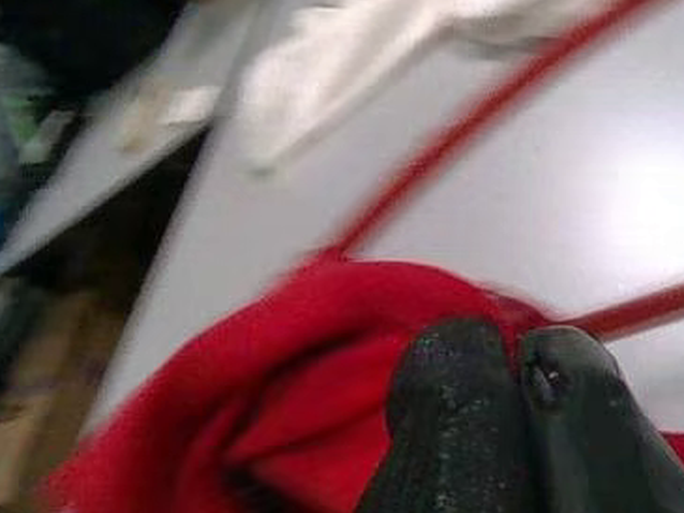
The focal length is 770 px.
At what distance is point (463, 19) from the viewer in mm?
471

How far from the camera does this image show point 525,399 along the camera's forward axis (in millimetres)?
75

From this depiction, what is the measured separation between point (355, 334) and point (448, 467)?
69 mm

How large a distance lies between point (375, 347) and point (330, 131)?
48.0 centimetres

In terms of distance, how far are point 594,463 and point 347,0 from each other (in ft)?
2.10

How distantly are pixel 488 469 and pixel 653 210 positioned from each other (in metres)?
0.28

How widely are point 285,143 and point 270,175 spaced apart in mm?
32

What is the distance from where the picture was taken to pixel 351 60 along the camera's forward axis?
1.934 feet

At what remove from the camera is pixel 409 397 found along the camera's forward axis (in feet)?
0.25

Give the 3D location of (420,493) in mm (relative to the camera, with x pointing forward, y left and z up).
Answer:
(61, -6, -19)

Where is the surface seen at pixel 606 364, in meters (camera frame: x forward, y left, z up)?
(0.076, -0.028, -0.011)

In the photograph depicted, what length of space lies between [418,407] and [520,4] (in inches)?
15.82

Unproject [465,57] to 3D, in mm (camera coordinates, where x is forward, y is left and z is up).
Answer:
(496, -82, 131)

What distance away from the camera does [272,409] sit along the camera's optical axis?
136 millimetres

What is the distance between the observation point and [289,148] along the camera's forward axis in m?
0.62

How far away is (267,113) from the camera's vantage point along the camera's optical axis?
0.64 meters

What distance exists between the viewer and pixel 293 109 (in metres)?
0.63

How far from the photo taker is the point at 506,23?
1.460 feet
